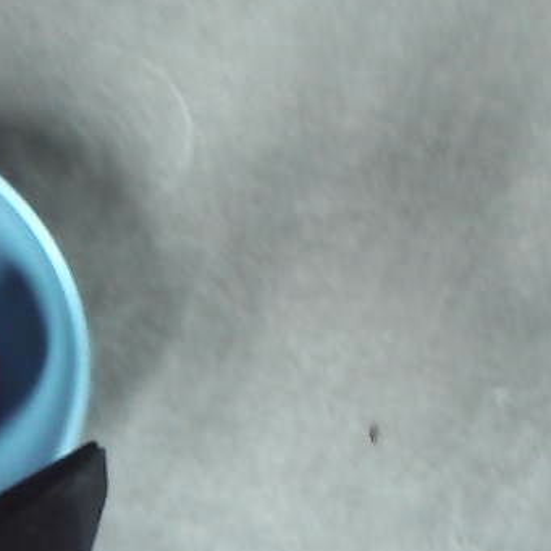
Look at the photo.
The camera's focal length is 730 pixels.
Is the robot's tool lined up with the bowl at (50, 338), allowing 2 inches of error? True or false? False
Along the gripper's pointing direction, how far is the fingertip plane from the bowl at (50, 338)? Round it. Around 0.08 meters
